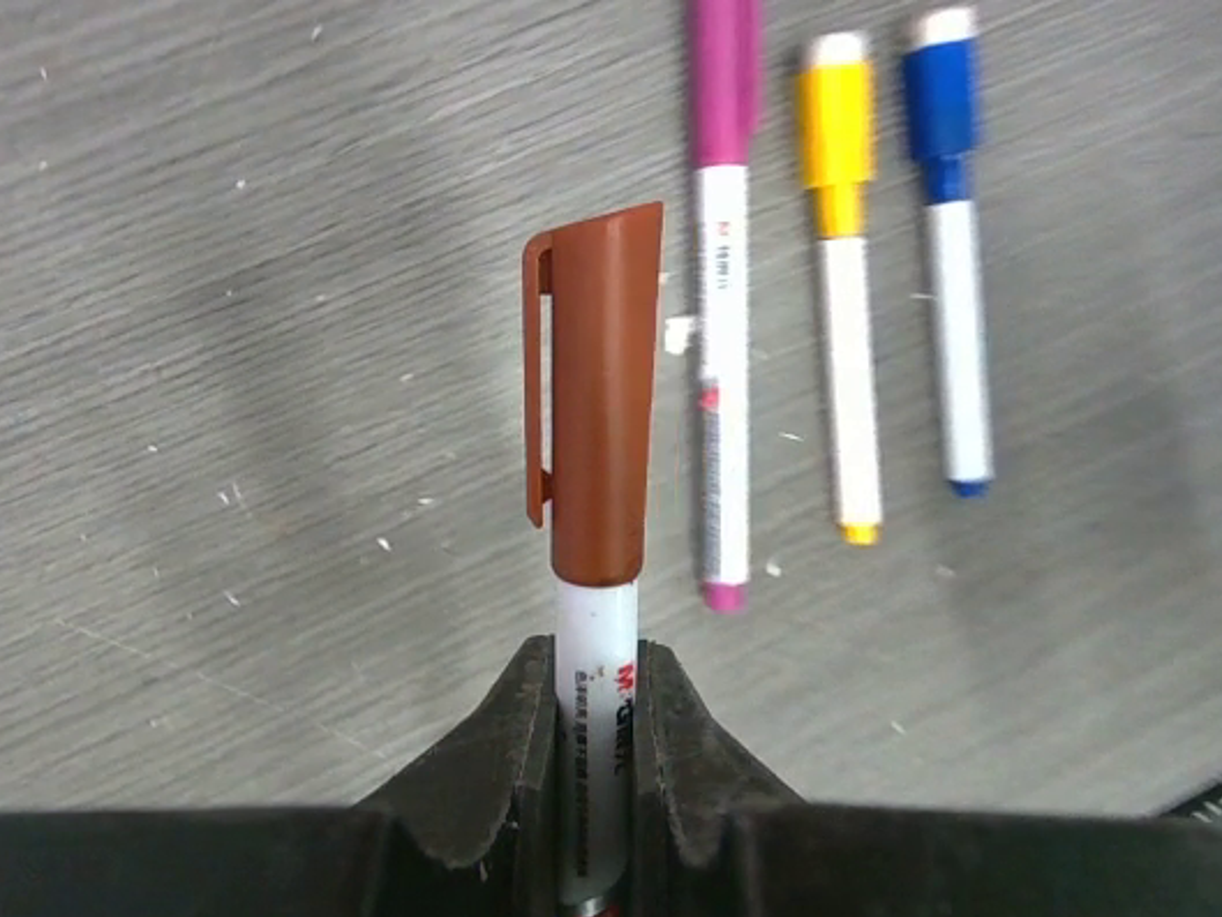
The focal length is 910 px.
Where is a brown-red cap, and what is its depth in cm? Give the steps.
Pixel: (597, 266)
Edge pixels: (577, 582), (593, 218)
Apparent span = √((593 - 577)² + (582 - 218)²) = 364 px
Actual span ≈ 3.9 cm
Depth = focal length · actual span / apparent span = 910 · 3.9 / 364 = 9.8 cm
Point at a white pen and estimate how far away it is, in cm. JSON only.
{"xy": [941, 79], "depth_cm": 19.7}
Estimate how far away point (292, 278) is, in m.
0.184
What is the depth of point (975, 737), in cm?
25.4
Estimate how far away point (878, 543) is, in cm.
23.2
